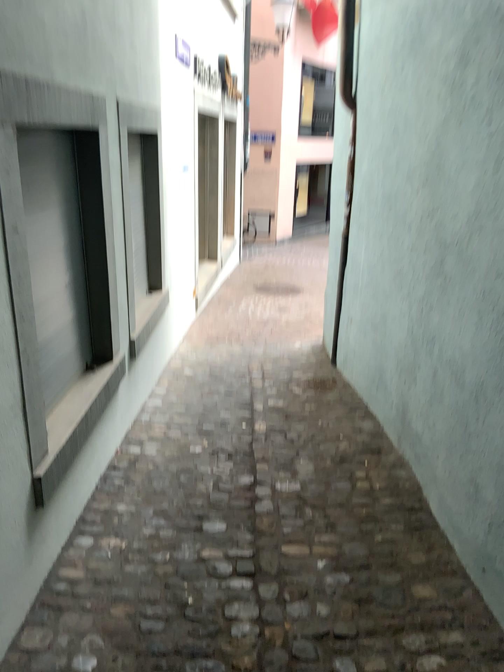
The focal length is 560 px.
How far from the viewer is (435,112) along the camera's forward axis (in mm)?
2654

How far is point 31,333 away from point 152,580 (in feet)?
3.53

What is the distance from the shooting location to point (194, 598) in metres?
2.09

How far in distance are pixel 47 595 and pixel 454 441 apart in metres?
1.77

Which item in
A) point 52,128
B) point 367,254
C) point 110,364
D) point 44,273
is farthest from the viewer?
point 367,254

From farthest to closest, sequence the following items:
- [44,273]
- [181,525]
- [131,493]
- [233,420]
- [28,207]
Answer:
[233,420] > [131,493] > [181,525] > [44,273] > [28,207]

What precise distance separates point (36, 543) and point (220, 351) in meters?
2.82

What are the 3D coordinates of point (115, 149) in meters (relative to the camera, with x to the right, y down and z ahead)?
(-0.67, -0.89, 2.75)

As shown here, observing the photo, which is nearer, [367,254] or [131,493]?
[131,493]

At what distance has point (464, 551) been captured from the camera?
2.25 metres

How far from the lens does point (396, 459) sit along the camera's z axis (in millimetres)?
3195

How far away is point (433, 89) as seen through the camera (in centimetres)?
268

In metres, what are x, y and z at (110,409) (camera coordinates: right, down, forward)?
(-0.76, 0.43, 2.99)

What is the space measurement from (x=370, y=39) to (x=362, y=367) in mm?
2166

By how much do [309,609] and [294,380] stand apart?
2.28m

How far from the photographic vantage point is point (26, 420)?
1849mm

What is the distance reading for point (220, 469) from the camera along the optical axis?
299 centimetres

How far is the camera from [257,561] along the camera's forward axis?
2.30 metres

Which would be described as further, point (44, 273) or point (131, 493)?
point (131, 493)

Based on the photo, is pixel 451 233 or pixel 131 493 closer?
pixel 451 233

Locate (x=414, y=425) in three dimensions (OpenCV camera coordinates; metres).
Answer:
(0.88, 0.52, 2.98)

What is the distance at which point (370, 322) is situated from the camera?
3.83 metres

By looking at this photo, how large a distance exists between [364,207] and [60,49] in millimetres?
2324
